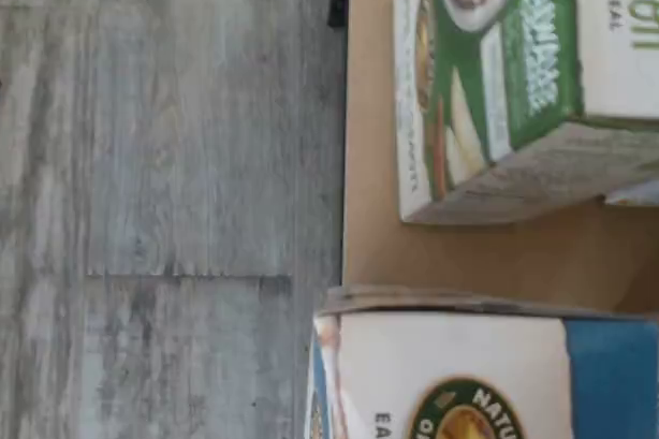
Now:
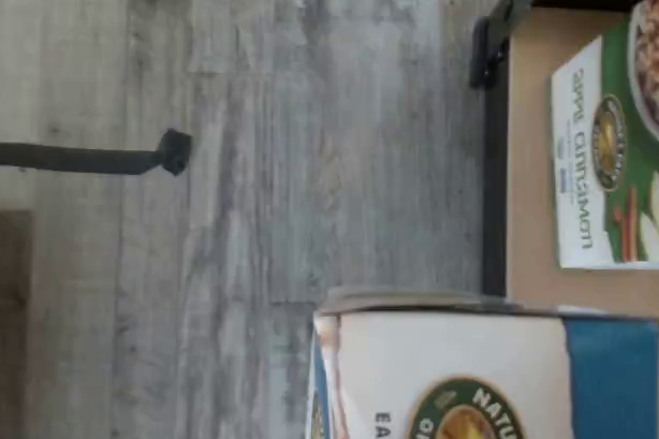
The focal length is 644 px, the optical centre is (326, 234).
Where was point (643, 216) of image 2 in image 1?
[448, 130]
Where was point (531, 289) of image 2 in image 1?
[370, 249]
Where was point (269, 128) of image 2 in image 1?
[92, 70]
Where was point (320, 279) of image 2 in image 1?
[148, 247]
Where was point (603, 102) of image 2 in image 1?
[421, 1]
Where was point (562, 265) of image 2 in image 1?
[402, 219]
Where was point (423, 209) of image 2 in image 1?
[273, 167]
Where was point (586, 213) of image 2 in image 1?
[412, 146]
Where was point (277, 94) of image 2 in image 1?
[103, 31]
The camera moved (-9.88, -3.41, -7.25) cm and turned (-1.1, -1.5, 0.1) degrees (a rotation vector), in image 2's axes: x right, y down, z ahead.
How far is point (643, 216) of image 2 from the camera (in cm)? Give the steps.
Same point in image 1: (448, 130)
Lens distortion: small
Without the rotation = (448, 130) rotated by (1.1, 1.5, -0.1) degrees = (466, 116)
Disparity in x = 466 - 643 = -177 px
Pixels from centre = 466 - 326 = 140 px
Depth = (focal length × move right - pixels from centre × move ahead) / disparity = (644 × (-9.88) - 140 × (-7.25)) / (-177) = (-6362.72 - (-1015)) / (-177) = -5347.72 / (-177) = 30.2 cm
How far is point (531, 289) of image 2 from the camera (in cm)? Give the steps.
Same point in image 1: (370, 249)
Lens distortion: small
Without the rotation = (370, 249) rotated by (1.1, 1.5, -0.1) degrees = (387, 237)
Disparity in x = 387 - 531 = -144 px
Pixels from centre = 387 - 326 = 61 px
Depth = (focal length × move right - pixels from centre × move ahead) / disparity = (644 × (-9.88) - 61 × (-7.25)) / (-144) = (-6362.72 - (-442.25)) / (-144) = -5920.47 / (-144) = 41.1 cm
